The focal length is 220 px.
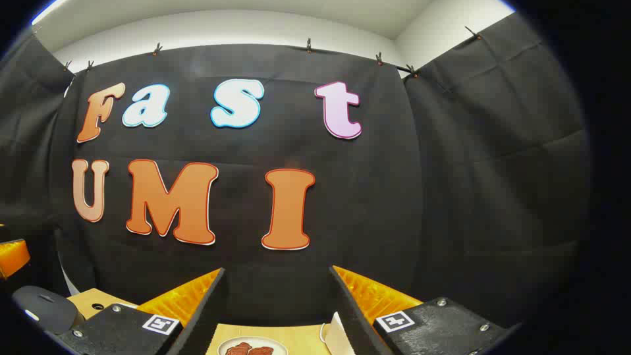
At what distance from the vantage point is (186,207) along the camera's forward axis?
613mm

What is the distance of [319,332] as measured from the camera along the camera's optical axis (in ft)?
1.834

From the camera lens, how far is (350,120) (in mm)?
854

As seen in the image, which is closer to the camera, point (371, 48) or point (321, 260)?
point (321, 260)

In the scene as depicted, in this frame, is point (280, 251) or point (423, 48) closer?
point (280, 251)

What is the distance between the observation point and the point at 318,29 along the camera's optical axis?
1.631 meters

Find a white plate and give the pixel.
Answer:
(253, 354)

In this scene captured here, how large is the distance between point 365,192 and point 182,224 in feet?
2.247

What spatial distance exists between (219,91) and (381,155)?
0.716 m

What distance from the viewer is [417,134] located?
0.905 m

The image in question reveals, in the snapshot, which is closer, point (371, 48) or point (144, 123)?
point (144, 123)

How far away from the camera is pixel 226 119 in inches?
27.38

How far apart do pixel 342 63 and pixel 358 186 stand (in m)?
0.685

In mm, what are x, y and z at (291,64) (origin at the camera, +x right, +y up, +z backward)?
(-85, 578, -828)

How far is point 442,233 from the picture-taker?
0.688 metres

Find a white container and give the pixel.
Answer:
(340, 340)

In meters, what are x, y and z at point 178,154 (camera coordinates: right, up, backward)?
(-0.474, 0.093, -0.618)

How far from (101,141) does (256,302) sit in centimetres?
93.9

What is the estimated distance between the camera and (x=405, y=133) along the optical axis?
89.7 centimetres
